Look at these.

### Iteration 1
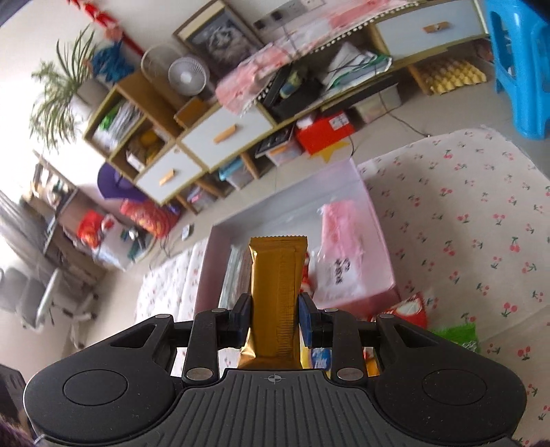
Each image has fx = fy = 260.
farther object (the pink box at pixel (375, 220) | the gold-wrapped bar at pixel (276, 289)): The pink box.
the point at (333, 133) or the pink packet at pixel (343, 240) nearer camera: The pink packet at pixel (343, 240).
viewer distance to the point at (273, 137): 40.9 inches.

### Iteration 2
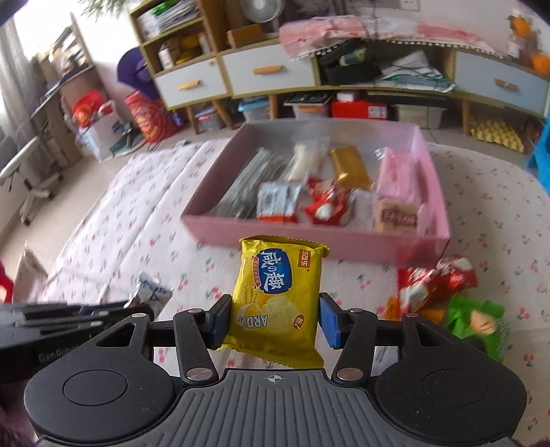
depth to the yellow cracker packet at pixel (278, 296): 5.2 inches.
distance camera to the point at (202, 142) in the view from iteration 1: 40.0 inches.
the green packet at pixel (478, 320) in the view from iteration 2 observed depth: 5.3 inches.

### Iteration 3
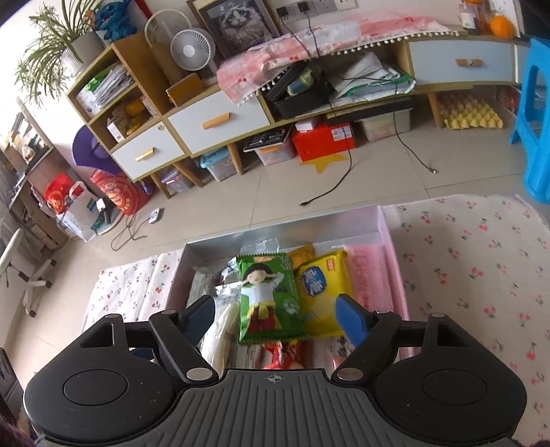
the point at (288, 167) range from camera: 39.8 inches.
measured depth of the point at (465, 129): 29.5 inches.
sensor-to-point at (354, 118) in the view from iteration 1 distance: 37.9 inches.

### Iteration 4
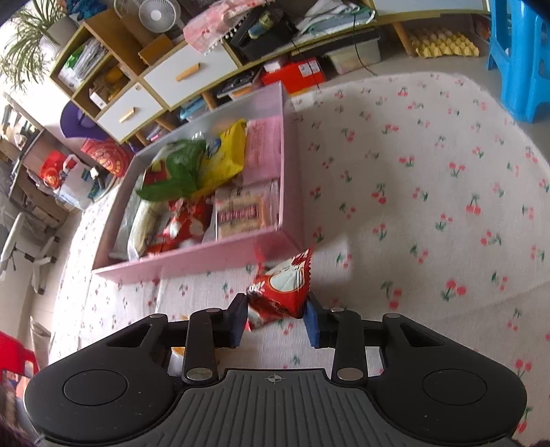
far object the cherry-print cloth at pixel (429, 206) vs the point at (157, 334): The cherry-print cloth at pixel (429, 206).
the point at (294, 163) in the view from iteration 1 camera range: 43.4 inches.
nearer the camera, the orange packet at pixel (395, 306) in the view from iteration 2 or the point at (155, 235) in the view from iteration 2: The orange packet at pixel (395, 306) in the view from iteration 2.

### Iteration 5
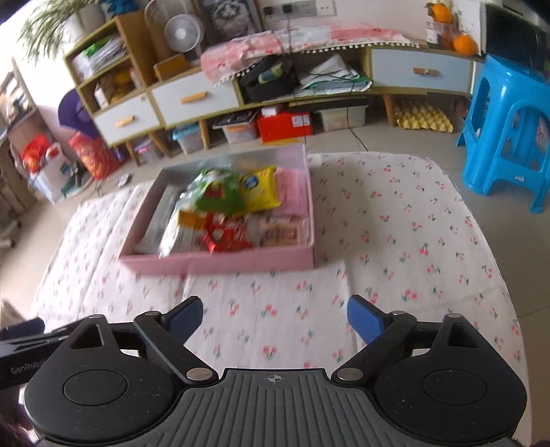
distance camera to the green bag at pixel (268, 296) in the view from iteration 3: 7.9 inches.
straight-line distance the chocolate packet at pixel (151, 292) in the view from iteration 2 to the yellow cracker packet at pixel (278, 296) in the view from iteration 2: 4.4 inches.
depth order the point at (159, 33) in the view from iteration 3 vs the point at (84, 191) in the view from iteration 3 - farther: The point at (84, 191) in the view from iteration 3.
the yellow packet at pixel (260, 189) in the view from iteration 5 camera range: 12.6 inches.
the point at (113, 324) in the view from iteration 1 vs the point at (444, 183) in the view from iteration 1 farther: The point at (113, 324) in the view from iteration 1.
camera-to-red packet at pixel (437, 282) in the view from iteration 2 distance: 6.6 inches.
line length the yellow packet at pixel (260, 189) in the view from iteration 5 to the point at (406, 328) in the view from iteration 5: 10.6 inches.
